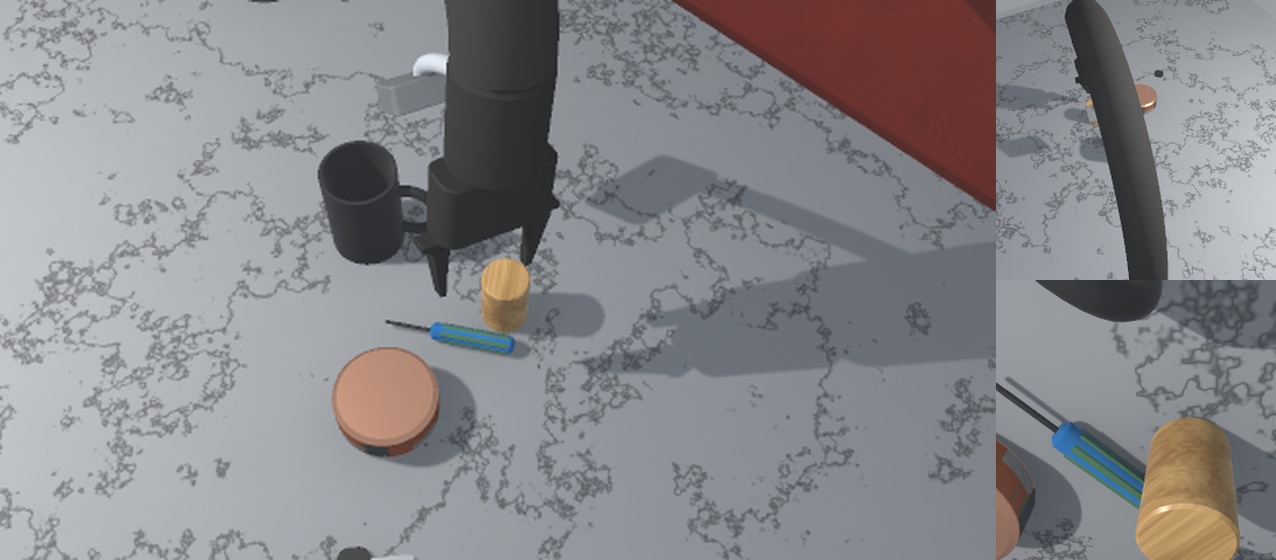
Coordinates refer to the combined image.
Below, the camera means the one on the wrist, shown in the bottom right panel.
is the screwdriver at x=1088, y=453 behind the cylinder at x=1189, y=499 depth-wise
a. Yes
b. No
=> a
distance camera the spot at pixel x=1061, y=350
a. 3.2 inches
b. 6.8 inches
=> b
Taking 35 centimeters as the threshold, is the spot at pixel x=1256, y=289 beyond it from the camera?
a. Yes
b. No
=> b
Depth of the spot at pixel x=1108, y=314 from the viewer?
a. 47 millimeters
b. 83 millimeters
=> b
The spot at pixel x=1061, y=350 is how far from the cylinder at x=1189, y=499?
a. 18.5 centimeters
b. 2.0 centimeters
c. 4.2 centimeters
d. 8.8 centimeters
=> d
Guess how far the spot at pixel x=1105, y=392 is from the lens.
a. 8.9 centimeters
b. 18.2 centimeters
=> b
